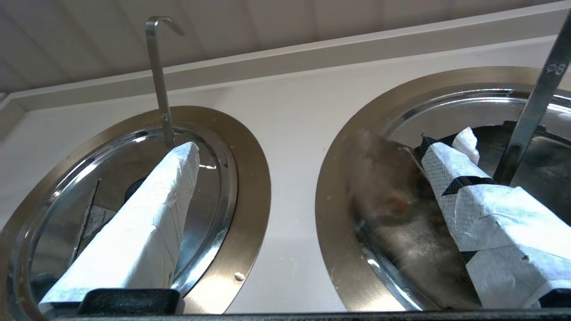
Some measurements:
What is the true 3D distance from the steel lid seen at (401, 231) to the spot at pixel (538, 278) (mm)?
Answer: ~161 mm
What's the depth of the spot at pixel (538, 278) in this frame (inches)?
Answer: ~2.4 in
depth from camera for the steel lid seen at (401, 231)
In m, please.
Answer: ~0.216 m
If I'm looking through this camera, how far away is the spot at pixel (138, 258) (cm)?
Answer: ~6.7 cm
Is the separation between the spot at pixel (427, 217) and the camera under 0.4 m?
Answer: yes
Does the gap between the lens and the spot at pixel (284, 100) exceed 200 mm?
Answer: yes
